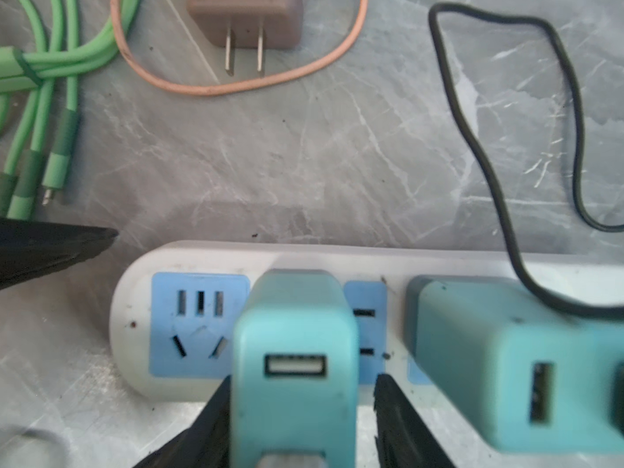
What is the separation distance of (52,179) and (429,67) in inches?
6.60

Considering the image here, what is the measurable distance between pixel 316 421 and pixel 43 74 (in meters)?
0.15

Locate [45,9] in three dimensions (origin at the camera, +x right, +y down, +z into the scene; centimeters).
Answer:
(-11.6, -9.1, 12.4)

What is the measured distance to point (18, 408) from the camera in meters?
0.13

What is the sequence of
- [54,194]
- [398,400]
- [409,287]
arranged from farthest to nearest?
[54,194] → [409,287] → [398,400]

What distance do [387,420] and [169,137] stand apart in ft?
0.42

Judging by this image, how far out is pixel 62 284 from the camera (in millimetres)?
129

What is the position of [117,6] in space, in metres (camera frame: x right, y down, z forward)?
(-0.078, -0.085, 0.114)

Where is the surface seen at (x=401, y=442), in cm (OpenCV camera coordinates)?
(2.1, 4.6, 7.3)

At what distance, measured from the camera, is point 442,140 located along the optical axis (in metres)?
0.14

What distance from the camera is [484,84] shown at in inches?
5.31

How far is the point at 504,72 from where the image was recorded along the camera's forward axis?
135 millimetres

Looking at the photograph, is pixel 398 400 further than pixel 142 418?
No

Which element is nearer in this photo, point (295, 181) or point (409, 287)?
point (409, 287)

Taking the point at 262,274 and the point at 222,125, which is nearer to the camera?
the point at 262,274

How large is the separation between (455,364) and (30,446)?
0.577ft

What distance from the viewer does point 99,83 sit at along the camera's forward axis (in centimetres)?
12.7

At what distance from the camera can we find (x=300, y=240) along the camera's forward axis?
0.13 meters

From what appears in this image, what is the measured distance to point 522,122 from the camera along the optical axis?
5.37 inches

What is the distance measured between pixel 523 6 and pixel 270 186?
0.460 ft

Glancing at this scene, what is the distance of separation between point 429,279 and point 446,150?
65mm

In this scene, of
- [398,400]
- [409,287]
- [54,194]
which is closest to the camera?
[398,400]

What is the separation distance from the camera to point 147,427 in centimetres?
13.3
